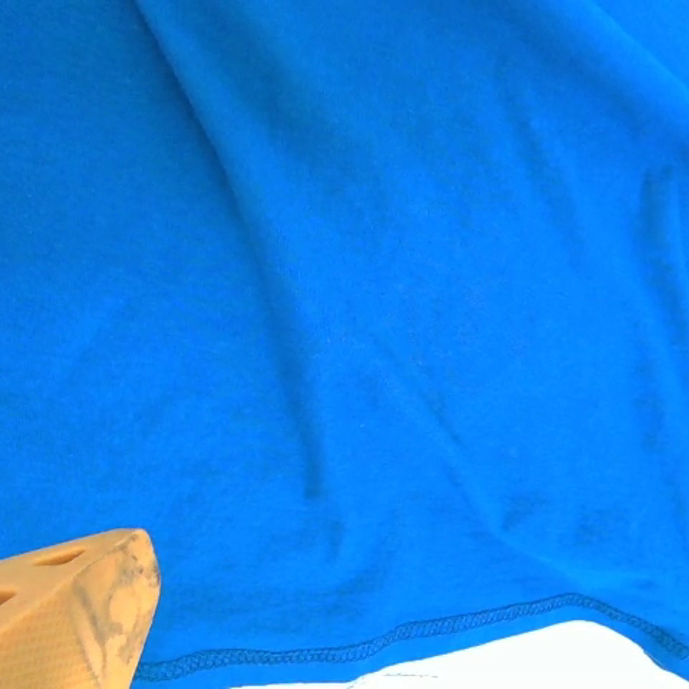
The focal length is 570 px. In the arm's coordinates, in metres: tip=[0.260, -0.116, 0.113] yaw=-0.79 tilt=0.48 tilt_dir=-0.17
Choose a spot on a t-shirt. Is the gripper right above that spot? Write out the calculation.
T-shirt: pixel (429, 309)
Where the gripper would land: (307, 399)
Gap right in the picture ≈ 0.046 m
Gap up in the picture ≈ 0.028 m
Picture right, in the arm's axes = (cos(yaw), sin(yaw)) = (cos(-0.79), sin(-0.79)) = (0.704, -0.710)
Picture up, in the arm's axes = (-sin(yaw), cos(yaw)) = (0.710, 0.704)
Move = gap right × picture right + gap up × picture up = 0.046 × (0.704, -0.710) + 0.028 × (0.710, 0.704) = (0.052, -0.013) m
Target = tip + move = (0.260, -0.116) + (0.052, -0.013) = (0.312, -0.129) m
Distance to move = √(0.052² + (-0.013)²) = 0.054 m
Lined up (within 0.02 m)? 0.054 ≥ 0.02, so no
